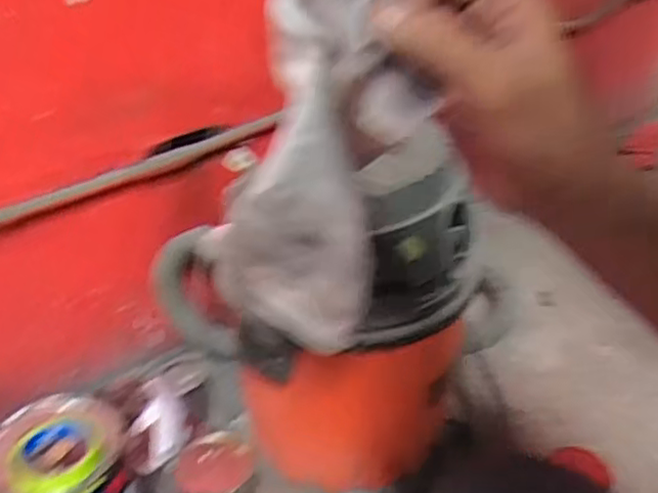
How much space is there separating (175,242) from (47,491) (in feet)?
1.26

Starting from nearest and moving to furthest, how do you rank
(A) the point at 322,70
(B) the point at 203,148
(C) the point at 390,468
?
(A) the point at 322,70 → (C) the point at 390,468 → (B) the point at 203,148

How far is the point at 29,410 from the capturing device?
791 millimetres

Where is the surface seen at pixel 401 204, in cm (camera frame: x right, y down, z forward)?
(7.2, -4.3, 67.5)

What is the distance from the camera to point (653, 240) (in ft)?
1.16

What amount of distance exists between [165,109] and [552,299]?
2.428ft

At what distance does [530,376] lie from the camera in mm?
1091

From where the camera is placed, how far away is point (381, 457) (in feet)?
2.75

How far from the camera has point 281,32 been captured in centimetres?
33.3

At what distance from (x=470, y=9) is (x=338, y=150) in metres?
0.10

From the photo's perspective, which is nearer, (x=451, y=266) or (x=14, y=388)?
(x=451, y=266)

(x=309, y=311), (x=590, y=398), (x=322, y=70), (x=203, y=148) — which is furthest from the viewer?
(x=590, y=398)

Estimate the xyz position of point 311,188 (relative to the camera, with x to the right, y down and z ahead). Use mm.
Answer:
(-10, -34, 396)

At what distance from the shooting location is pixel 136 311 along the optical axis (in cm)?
105.4

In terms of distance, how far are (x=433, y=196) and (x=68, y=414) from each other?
0.48 meters

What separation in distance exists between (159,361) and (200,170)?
337 millimetres

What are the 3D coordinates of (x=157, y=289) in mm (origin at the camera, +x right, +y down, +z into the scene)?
(-265, 66, 1043)

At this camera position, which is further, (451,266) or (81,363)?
(81,363)

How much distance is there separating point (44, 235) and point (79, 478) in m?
0.35

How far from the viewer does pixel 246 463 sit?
0.86 m

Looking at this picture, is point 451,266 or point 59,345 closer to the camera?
point 451,266

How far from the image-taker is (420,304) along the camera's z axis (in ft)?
2.41

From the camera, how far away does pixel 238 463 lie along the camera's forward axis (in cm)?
85.9
